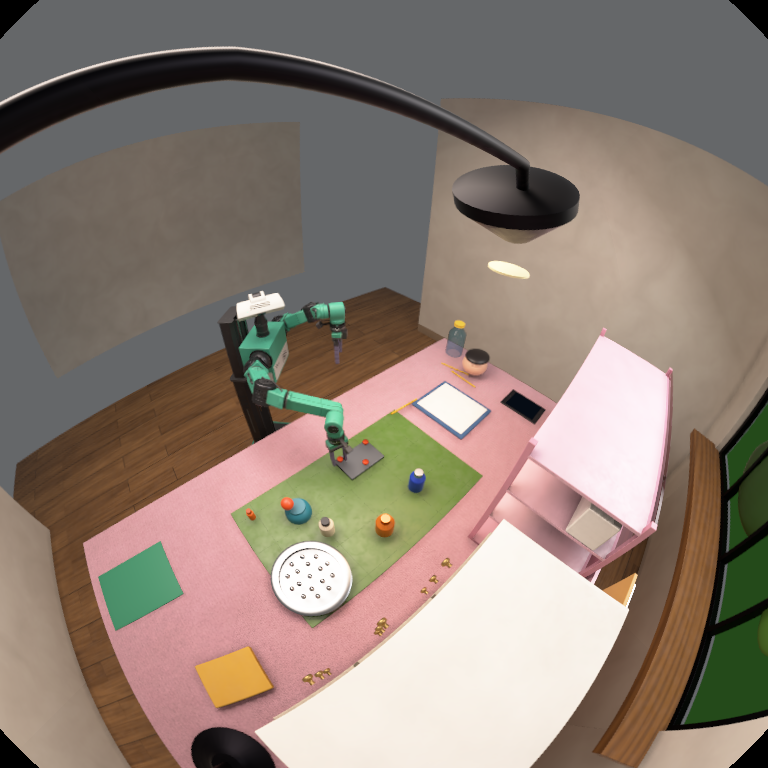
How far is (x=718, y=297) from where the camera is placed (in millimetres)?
1175

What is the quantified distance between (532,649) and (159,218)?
4.817 m

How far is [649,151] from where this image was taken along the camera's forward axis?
1105 mm

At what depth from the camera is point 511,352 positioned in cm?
281.2

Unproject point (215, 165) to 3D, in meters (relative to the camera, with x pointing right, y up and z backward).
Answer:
(-2.254, 2.923, -3.010)

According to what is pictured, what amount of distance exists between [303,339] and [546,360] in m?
2.541

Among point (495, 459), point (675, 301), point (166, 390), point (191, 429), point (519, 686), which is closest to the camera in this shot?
point (519, 686)

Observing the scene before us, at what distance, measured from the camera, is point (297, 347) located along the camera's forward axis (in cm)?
327.5

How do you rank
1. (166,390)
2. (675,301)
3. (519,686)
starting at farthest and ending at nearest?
(166,390) > (675,301) > (519,686)

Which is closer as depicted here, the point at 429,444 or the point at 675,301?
the point at 429,444

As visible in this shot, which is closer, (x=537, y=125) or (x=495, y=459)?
(x=495, y=459)

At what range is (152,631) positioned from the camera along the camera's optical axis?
0.616m

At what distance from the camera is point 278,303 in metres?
1.305

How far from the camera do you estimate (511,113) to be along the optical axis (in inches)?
65.45

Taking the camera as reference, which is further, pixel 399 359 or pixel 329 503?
pixel 399 359

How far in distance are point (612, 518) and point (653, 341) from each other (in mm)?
1994

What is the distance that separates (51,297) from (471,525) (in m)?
4.947

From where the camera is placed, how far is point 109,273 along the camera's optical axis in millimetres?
2727

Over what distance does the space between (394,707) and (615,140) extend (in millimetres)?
2863

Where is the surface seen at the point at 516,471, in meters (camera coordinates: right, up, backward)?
(0.342, -0.226, -0.731)

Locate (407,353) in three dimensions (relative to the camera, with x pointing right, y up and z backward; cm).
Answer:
(24.9, 32.3, -327.4)

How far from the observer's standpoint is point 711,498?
0.997 m

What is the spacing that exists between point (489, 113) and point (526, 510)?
2830 millimetres
